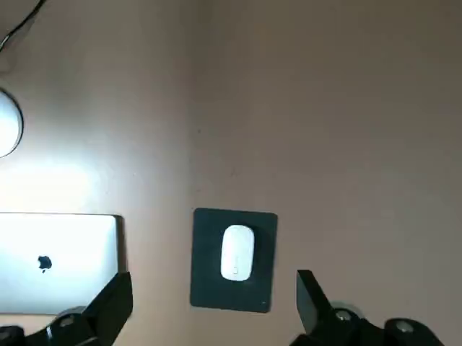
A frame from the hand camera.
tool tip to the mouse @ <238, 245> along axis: 14.1 in
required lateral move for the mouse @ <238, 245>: right
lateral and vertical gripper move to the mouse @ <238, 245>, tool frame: 0.8 in right, 4.8 in down
